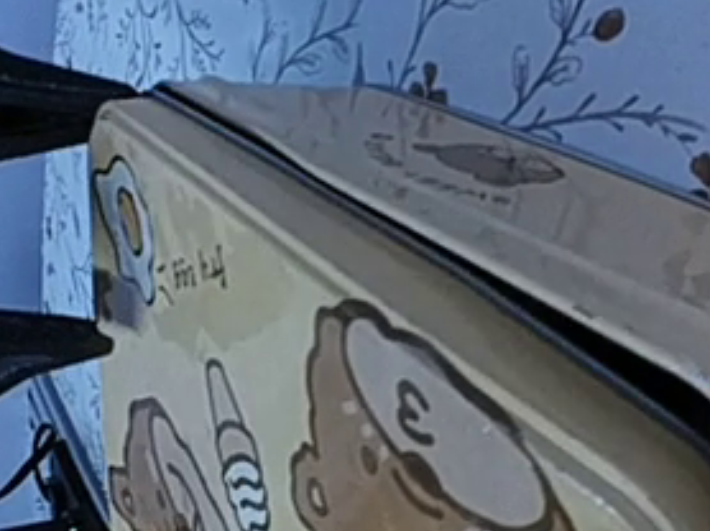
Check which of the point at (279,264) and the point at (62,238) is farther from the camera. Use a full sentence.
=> Out of the point at (279,264) and the point at (62,238), the one further from the camera is the point at (62,238).
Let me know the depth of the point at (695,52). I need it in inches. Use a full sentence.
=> The estimated depth of the point at (695,52) from the camera is 5.4 in.
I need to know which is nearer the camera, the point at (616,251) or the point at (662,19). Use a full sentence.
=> Comparing how far the point at (616,251) and the point at (662,19) are from the camera, the nearer is the point at (616,251).
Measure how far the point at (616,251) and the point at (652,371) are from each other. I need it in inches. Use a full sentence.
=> The direct distance between the point at (616,251) and the point at (652,371) works out to 1.2 in.
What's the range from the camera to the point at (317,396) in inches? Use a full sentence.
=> The point at (317,396) appears at a camera distance of 4.9 in.
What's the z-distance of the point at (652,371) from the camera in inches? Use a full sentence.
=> The point at (652,371) appears at a camera distance of 3.4 in.
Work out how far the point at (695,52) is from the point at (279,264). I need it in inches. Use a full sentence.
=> The point at (695,52) and the point at (279,264) are 3.1 in apart.
